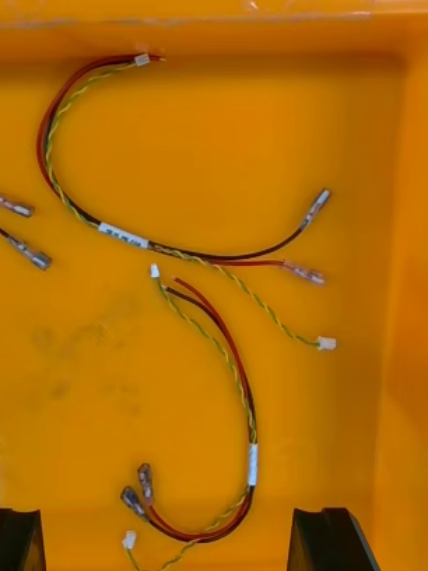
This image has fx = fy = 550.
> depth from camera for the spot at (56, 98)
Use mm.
229 mm
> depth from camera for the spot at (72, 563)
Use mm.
303 mm
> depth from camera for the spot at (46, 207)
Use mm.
244 mm
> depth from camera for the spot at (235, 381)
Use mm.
280 mm
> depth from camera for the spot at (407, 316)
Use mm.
262 mm
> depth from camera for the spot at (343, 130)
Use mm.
249 mm
